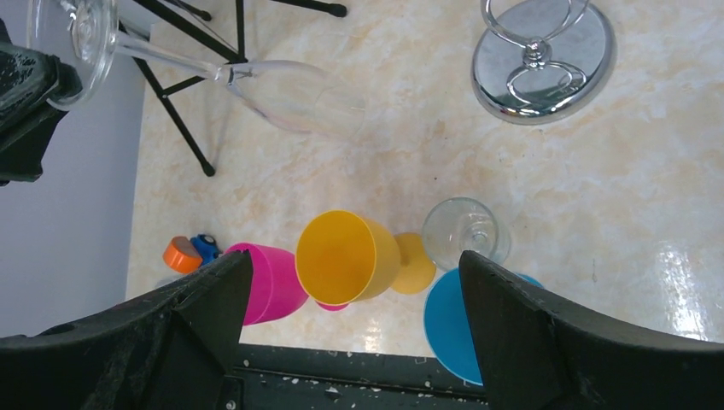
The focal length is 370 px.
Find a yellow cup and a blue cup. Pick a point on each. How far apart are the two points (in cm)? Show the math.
Yellow cup: at (347, 249), depth ≈ 35.1 cm
Blue cup: at (448, 335), depth ≈ 27.1 cm
Offset across the image ≈ 9.4 cm
Depth offset = 35.1 - 27.1 = 8.0 cm
Distance = sqrt(offset across the image^2 + depth offset^2) = sqrt(9.4^2 + 8.0^2) = 12.3 cm
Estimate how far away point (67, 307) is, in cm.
70.9
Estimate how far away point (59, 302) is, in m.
0.699
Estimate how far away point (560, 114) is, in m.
0.394
